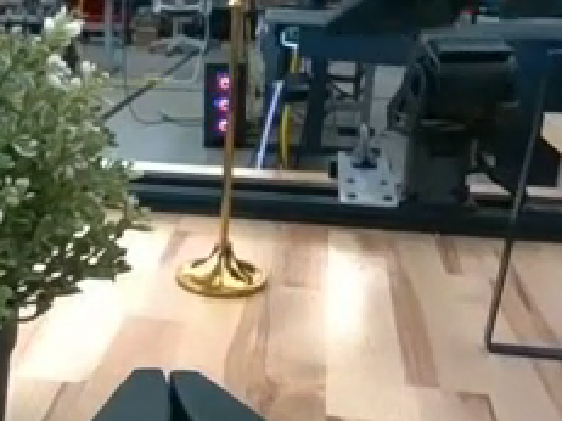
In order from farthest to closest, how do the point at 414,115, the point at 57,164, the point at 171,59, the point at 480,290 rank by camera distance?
the point at 171,59 → the point at 414,115 → the point at 480,290 → the point at 57,164

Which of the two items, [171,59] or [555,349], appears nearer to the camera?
[555,349]

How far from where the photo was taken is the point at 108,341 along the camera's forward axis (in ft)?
1.587

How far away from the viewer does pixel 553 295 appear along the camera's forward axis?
0.620 m

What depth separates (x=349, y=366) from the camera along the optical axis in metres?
0.487

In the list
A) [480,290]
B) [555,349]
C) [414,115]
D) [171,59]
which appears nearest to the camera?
[555,349]

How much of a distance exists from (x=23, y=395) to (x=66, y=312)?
11.0 centimetres

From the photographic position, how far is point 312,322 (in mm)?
539

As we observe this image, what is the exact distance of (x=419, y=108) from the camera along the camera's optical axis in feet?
2.320

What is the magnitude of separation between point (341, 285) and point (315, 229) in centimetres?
12.7

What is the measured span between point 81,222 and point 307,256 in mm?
381

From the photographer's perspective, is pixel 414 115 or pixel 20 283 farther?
pixel 414 115

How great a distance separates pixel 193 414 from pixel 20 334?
1.388 feet

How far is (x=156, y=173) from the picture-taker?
812 mm

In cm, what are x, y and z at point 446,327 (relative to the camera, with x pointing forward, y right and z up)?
(55.4, 10.5, -7.8)

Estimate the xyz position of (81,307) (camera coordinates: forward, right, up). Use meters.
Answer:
(0.527, -0.137, -0.067)

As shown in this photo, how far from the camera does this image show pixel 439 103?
700 mm

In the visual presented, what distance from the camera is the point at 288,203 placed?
0.745m

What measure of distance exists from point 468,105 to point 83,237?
0.474 meters

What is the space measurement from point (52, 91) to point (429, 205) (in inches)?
19.88

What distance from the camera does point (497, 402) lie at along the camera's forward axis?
0.465m

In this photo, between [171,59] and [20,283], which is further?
[171,59]

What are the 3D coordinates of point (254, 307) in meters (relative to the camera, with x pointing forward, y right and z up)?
(0.556, -0.020, -0.068)
